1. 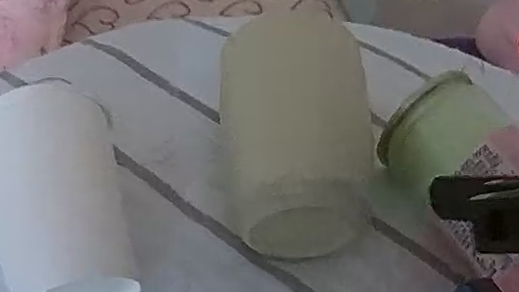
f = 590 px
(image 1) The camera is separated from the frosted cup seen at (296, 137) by 25 centimetres.
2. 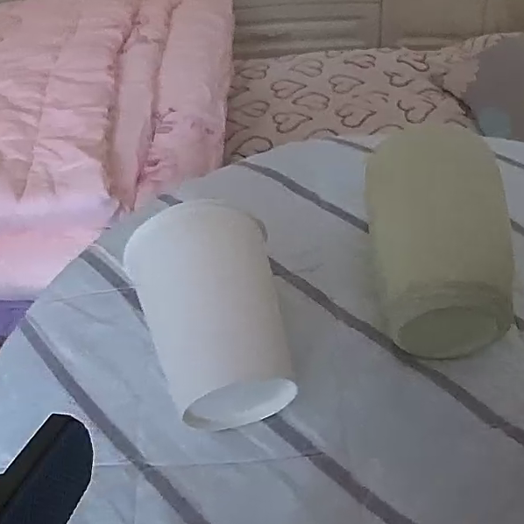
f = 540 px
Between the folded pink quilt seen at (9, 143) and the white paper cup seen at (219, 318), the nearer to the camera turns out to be the white paper cup.
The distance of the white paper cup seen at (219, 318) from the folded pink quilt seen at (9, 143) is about 69 centimetres.
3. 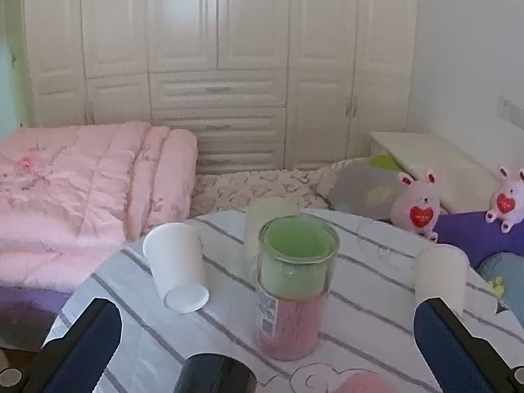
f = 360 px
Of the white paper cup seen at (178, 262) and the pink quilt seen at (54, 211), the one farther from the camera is the pink quilt.
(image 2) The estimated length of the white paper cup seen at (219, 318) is 10 centimetres.
